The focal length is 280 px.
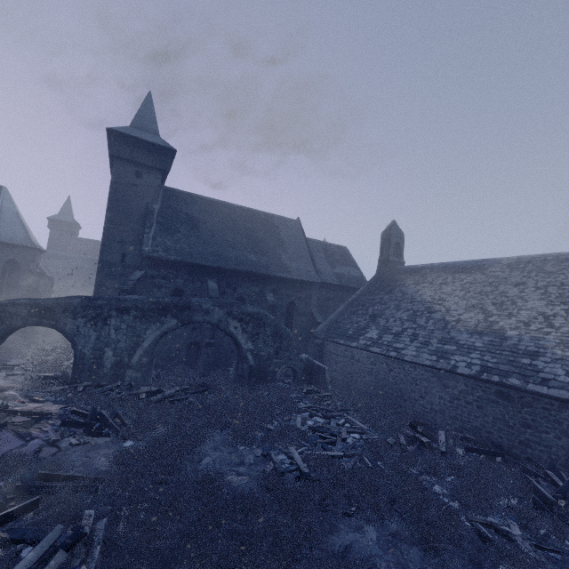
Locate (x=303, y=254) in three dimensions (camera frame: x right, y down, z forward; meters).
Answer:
(1.68, -2.62, 25.02)

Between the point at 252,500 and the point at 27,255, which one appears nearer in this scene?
the point at 252,500

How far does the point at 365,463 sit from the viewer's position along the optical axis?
9.16 meters

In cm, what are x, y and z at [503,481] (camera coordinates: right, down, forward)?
(668, 600, 867)

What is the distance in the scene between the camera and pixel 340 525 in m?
6.53

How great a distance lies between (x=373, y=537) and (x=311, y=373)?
36.5 feet

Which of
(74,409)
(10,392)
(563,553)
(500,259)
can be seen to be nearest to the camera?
(563,553)

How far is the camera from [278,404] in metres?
13.9

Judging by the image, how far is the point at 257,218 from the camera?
25.2 m

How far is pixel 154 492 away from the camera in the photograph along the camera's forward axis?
23.0 feet

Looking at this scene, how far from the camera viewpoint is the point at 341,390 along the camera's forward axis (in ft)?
54.5

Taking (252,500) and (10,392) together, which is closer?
(252,500)

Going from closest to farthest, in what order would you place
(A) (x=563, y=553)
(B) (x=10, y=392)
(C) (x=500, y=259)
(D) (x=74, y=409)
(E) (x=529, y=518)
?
(A) (x=563, y=553), (E) (x=529, y=518), (D) (x=74, y=409), (B) (x=10, y=392), (C) (x=500, y=259)

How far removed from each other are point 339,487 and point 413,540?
7.06 ft

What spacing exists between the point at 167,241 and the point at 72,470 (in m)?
14.2

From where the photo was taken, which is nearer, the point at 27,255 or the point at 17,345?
the point at 17,345

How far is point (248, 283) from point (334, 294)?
830cm

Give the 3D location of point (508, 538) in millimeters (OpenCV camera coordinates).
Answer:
(5185, 5886, 6598)

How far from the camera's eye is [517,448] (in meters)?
10.2

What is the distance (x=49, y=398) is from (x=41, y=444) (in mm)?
4507

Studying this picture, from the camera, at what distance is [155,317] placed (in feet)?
46.7

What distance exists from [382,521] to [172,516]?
4783 millimetres

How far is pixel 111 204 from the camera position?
19.1 metres
